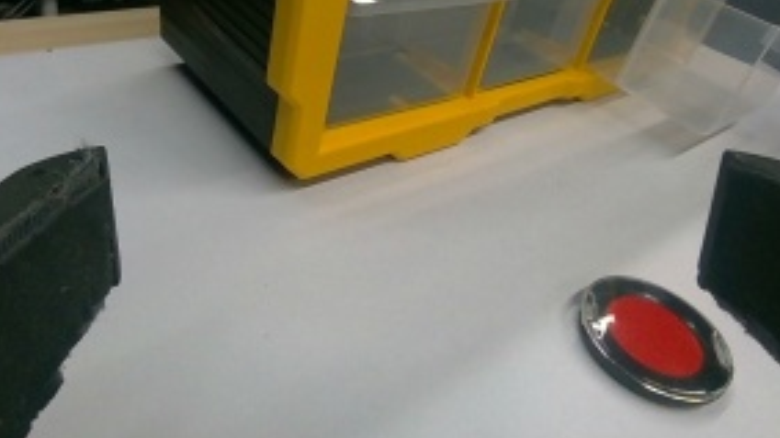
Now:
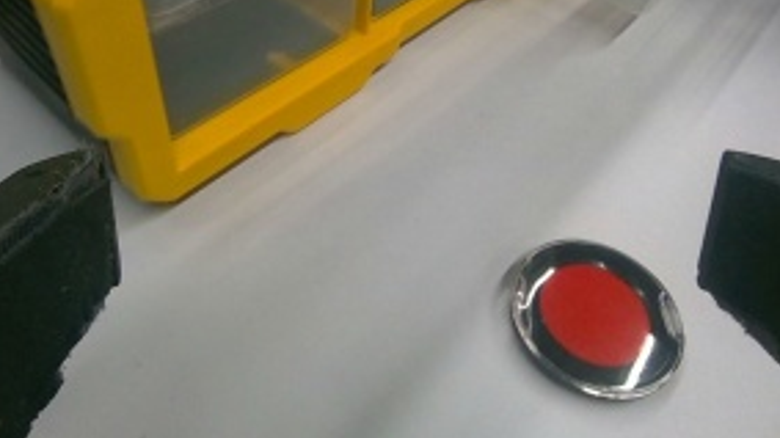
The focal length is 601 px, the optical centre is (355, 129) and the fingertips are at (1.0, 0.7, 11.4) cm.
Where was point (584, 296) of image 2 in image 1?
[645, 321]
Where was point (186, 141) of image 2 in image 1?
[328, 134]
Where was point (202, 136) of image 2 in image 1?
[339, 134]
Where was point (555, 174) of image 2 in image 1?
[621, 235]
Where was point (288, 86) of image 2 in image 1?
[407, 118]
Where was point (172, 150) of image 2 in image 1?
[321, 133]
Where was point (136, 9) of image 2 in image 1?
[342, 6]
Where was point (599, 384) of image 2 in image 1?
[657, 383]
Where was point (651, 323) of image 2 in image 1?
[703, 350]
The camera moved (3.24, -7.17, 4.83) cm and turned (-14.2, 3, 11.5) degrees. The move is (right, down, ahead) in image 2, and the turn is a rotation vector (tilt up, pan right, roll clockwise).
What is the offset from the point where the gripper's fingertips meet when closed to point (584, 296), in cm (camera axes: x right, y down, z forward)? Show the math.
Match in image 1: (645, 321)
Lens distortion: small
Corrected for the turn = (645, 321) rotated by (14.2, -3, -11.5) degrees = (614, 110)
Parallax in y = 110 - 296 = -186 px
Pixels from centre = 110 - 129 = -19 px
Depth = (focal length * move down - pixels from centre * move ahead) / parallax = (601 * (-7.17) - (-19) * 4.83) / (-186) = (-4309.17 - (-91.77)) / (-186) = -4217.4 / (-186) = 22.7 cm
Right of the camera = (x - centre x) * depth / focal length = (584 - 355) * 22.7 / 601 = 8.6 cm
Down from the camera = (y - centre y) * depth / focal length = (296 - 129) * 22.7 / 601 = 6.3 cm
From the fingertips = (right, down, depth) - fingertips = (8.6, 6.3, 22.7) - (1.0, 0.7, 11.4) = (7.6, 5.6, 11.3) cm
Between the fingers? no
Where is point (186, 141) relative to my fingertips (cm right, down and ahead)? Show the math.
Match in image 1: (328, 134)
Lens distortion: small
Corrected for the turn = (328, 134) rotated by (14.2, -3, -11.5) degrees = (282, -8)
Parallax in y = -8 - 141 = -149 px
Pixels from centre = -8 - 129 = -137 px
Depth = (focal length * move down - pixels from centre * move ahead) / parallax = (601 * (-7.17) - (-137) * 4.83) / (-149) = (-4309.17 - (-661.71)) / (-149) = -3647.46 / (-149) = 24.5 cm
Right of the camera = (x - centre x) * depth / focal length = (186 - 355) * 24.5 / 601 = -6.9 cm
Down from the camera = (y - centre y) * depth / focal length = (141 - 129) * 24.5 / 601 = 0.5 cm
From the fingertips = (right, down, depth) - fingertips = (-6.9, 0.5, 24.5) - (1.0, 0.7, 11.4) = (-7.9, -0.2, 13.1) cm
Between the fingers? no
